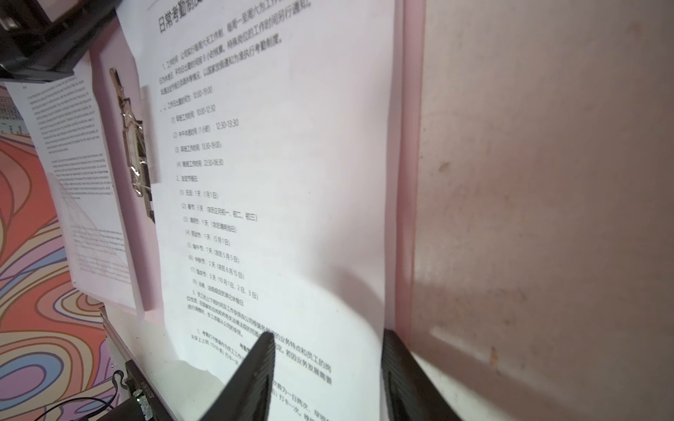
How much should the claw move across and up or down to aim at the metal clip (cm)? Round it.

16 cm left / 5 cm up

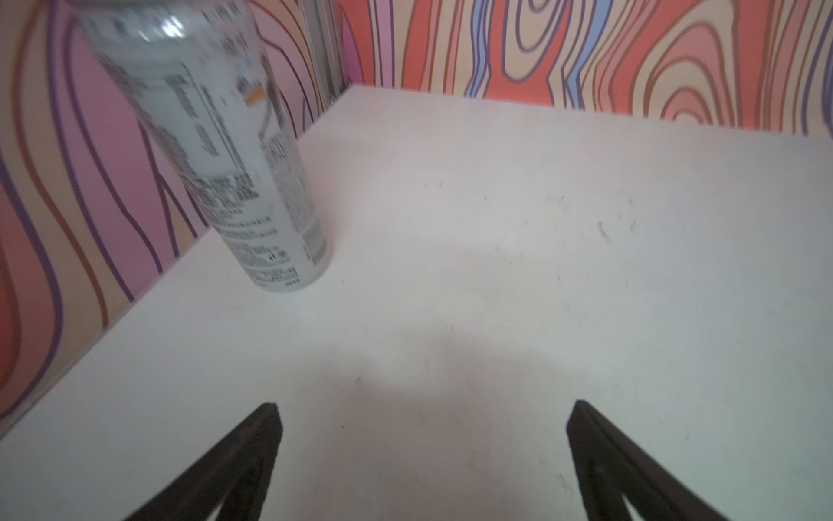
How much should the claw move across and up or down to aim at the can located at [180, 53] (cm)? Round it.

8 cm left / 10 cm up

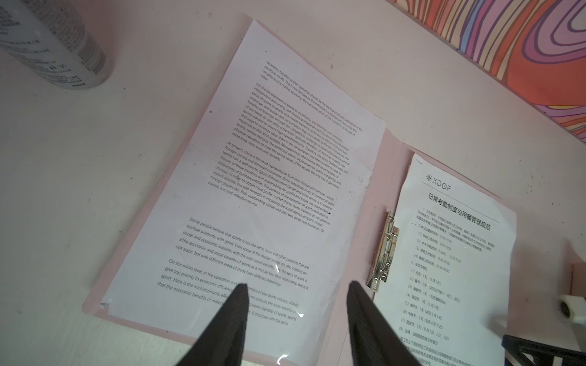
How much should the claw move across and up or down to aim at the small bottle (cm)? Round it.

17 cm left / 11 cm up

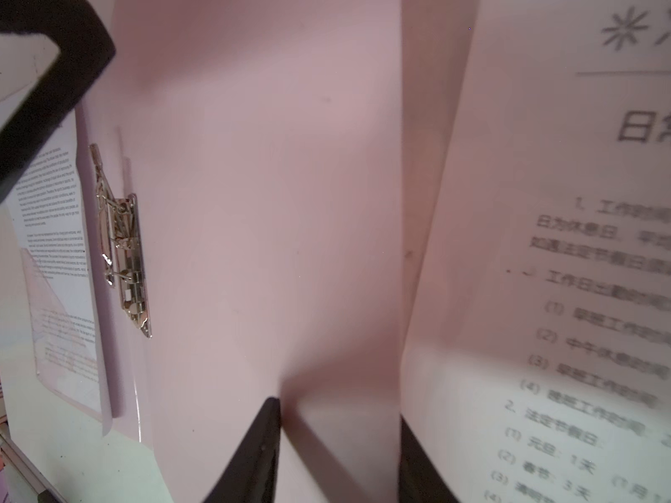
How much should the claw move across and up or down to aim at the metal clip (cm)? Round it.

15 cm left / 1 cm up

